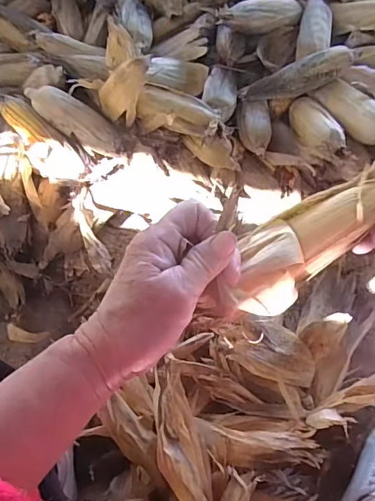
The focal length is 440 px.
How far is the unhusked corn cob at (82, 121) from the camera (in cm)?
76.7
